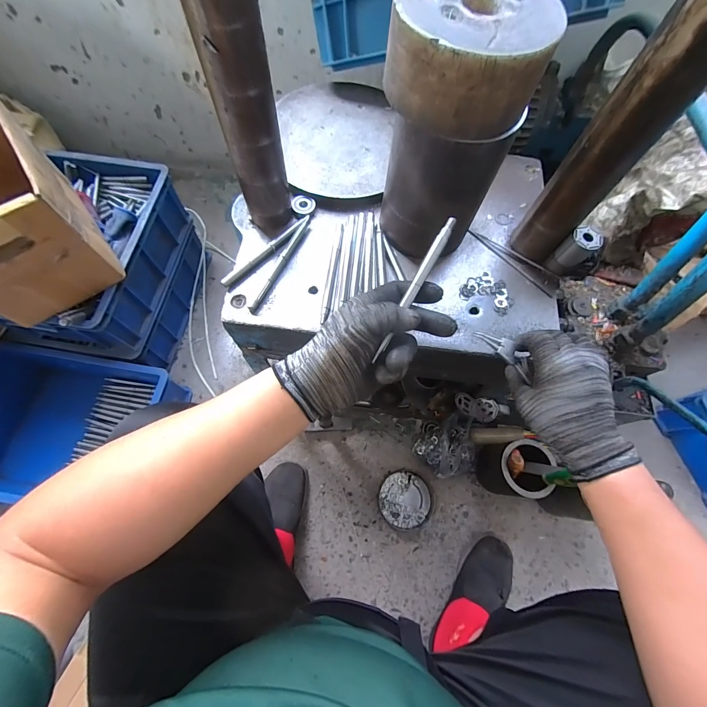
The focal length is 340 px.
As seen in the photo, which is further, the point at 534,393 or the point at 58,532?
the point at 534,393

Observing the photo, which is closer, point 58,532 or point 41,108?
point 58,532

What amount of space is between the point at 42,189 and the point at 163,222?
287 mm

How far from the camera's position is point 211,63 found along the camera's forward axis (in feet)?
1.024

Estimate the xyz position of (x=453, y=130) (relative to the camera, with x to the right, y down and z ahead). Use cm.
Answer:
(9.5, -21.2, 32.1)

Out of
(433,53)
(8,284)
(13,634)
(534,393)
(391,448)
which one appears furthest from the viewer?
(391,448)

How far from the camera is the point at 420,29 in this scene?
27.2 centimetres

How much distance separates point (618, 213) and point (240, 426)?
67.3cm

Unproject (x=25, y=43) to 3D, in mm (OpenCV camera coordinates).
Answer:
(-824, -778, 850)

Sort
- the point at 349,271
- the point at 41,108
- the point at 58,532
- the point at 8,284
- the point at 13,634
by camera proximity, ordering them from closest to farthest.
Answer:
the point at 13,634 → the point at 58,532 → the point at 349,271 → the point at 8,284 → the point at 41,108

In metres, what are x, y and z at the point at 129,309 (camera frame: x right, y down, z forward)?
(-0.460, -0.091, 0.694)

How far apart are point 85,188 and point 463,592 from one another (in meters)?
1.198

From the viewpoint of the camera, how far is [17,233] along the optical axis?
1.561ft

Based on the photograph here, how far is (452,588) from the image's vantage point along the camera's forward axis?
720 mm

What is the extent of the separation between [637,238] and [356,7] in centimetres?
61.6

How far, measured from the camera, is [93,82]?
913 mm

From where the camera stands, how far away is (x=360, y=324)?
0.941 ft

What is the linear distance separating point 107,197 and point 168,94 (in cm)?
41.2

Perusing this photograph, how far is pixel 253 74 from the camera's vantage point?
1.092ft

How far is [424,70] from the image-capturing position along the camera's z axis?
0.942ft

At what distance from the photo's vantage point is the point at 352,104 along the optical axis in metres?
0.579

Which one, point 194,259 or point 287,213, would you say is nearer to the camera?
point 287,213

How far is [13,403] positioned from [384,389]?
0.830 metres
